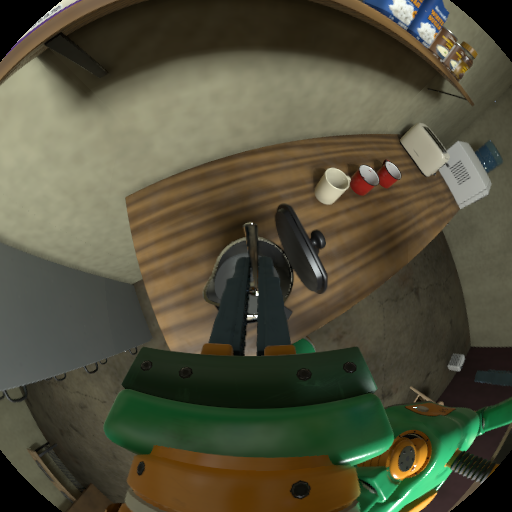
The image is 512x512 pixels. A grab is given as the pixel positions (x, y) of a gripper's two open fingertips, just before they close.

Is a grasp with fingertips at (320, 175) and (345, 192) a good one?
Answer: Yes

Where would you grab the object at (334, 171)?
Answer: [[321, 174], [345, 192]]

